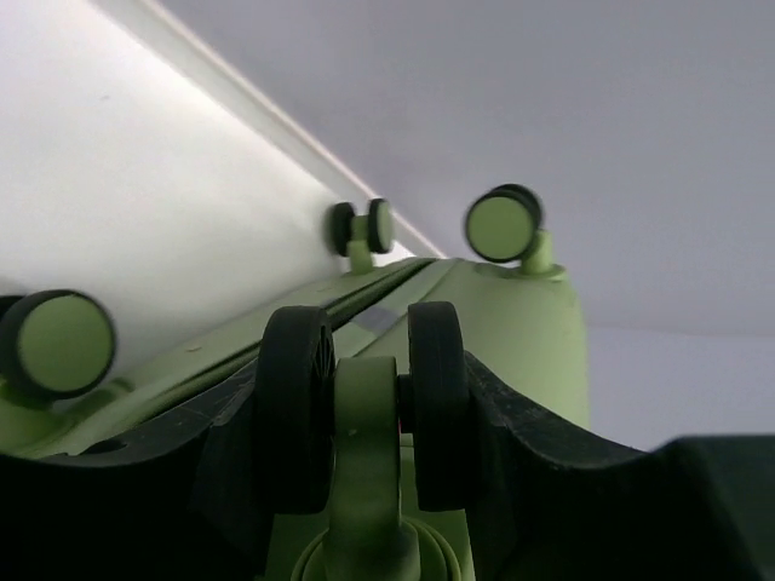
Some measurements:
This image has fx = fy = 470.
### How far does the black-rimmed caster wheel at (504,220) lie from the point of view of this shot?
33.3 cm.

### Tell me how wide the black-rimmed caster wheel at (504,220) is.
5.0 cm.

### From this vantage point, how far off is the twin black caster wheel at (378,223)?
41.3 cm.

